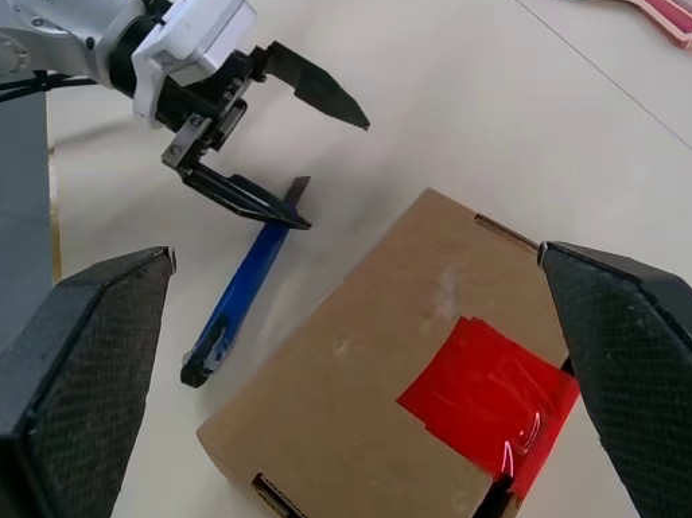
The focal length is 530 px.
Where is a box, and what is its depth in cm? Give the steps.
Position in the image: (374, 433)
Endpoints: (321, 304), (523, 496)
Apparent size = √((523 − 321)² + (496 − 304)²) = 279 px
Real size ≈ 9.4 cm
Distance from the camera = focal length × real size / apparent size = 530 × 9.4 / 279 = 17.9 cm
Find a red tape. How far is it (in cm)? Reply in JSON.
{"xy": [485, 397], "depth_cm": 18.2}
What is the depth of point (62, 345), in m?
0.064
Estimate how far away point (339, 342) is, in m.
0.198
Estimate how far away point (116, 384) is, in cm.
7.5
